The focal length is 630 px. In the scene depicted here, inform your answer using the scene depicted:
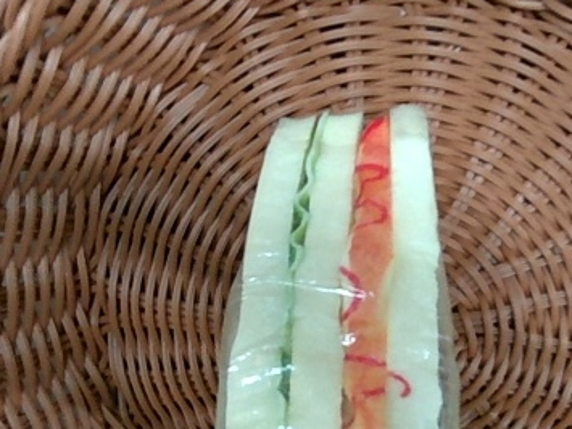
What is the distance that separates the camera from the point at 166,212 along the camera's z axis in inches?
8.89

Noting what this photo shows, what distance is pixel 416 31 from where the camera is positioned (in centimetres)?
20.4

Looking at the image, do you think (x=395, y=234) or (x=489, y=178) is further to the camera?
(x=489, y=178)

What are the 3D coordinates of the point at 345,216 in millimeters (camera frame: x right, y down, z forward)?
(16, 1, 164)

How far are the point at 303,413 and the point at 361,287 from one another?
0.034m

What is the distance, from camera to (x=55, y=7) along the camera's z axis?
17.8cm

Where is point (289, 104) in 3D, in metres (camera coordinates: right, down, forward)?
(0.002, -0.036, 0.214)

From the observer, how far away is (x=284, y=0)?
20.5 centimetres

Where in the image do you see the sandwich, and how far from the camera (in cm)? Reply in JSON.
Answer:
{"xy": [335, 394], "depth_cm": 13.7}

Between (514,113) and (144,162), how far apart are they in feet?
0.413

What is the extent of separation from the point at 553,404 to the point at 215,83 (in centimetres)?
16.4

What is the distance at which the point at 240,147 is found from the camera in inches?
8.64

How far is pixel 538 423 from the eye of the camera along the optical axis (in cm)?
21.3

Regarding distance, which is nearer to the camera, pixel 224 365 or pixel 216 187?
pixel 224 365

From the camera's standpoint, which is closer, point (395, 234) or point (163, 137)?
point (395, 234)

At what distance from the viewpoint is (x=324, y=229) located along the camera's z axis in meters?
0.163

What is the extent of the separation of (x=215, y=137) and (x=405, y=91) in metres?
0.066

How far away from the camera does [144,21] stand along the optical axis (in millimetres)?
194
